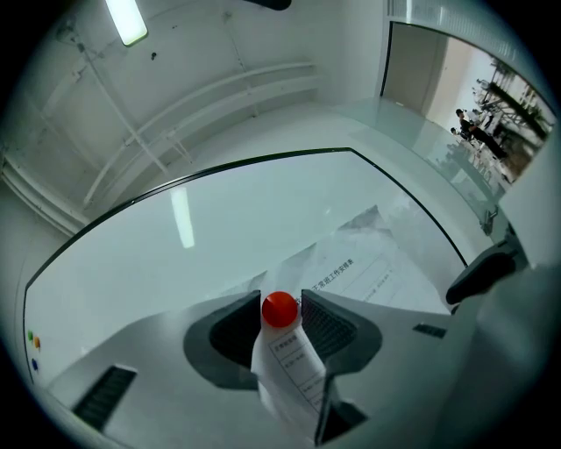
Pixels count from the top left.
Tell me the distance from the viewpoint to the point at (316, 235). In inches, please. 5.7 inches
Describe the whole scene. A gripper with dark fingers is in front of a glossy white board with a dark edge, with a round red object between its fingertips. A white sheet with printed text is in front of the board, and a few small colored dots are on the board at the left. A white ceiling with pipes and a bright light is above, and a cluttered area is visible through an opening at the right.
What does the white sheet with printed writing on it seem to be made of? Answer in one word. Paper
